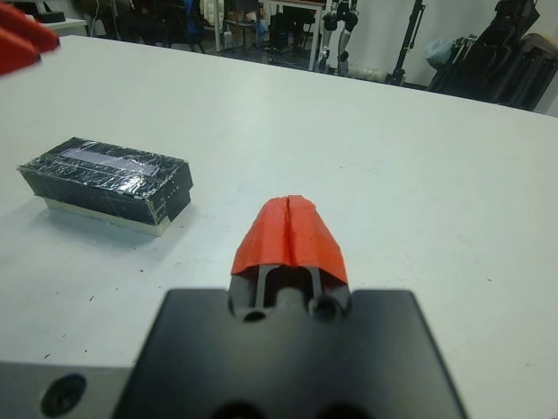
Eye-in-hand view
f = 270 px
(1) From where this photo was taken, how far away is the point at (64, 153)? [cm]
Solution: Around 21.4 centimetres
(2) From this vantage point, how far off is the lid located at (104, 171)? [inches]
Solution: Around 7.9 inches
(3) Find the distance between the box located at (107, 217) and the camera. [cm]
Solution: Around 20.6 centimetres
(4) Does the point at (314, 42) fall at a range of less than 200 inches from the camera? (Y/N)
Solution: Y
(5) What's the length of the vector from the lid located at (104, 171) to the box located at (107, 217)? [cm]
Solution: Around 3.4 centimetres
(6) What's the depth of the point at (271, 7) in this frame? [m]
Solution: Around 3.262 metres
